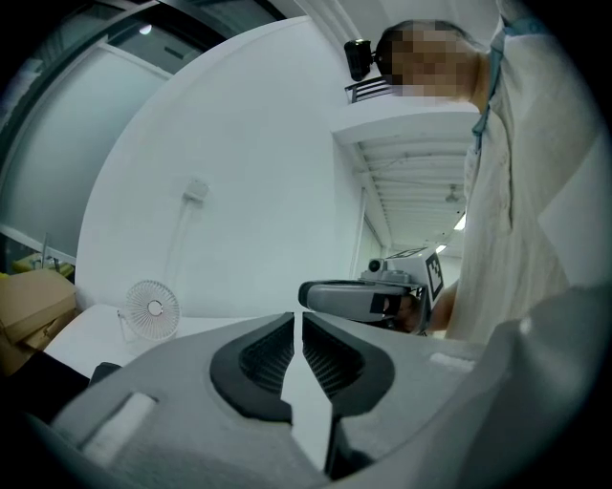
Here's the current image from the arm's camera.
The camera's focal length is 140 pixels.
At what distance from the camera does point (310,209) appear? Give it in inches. 42.8 inches
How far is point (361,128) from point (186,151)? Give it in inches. 56.8 inches
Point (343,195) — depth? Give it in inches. 61.3 inches
